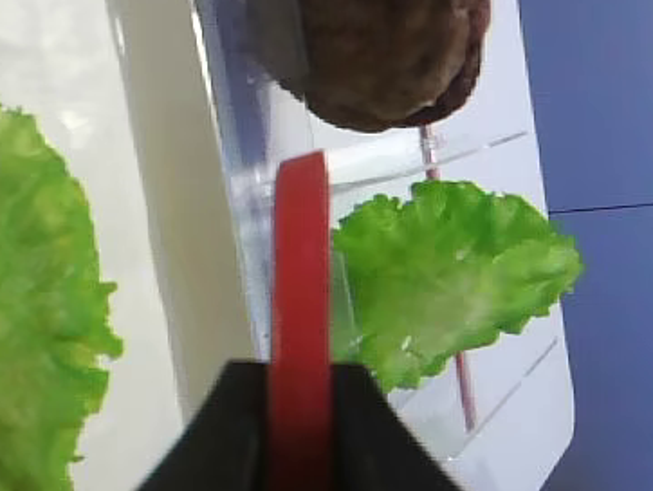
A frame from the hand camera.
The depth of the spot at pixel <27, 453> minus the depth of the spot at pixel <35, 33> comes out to -3.8 cm.
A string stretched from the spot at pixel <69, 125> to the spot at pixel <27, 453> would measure 9.5 cm.
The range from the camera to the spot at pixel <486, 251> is 33.5 cm.
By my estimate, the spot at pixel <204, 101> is 27.4 cm from the camera.
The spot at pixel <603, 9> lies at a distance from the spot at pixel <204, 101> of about 72.2 cm.
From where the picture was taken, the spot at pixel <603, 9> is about 89.5 cm away.
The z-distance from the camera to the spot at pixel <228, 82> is 32.2 cm.
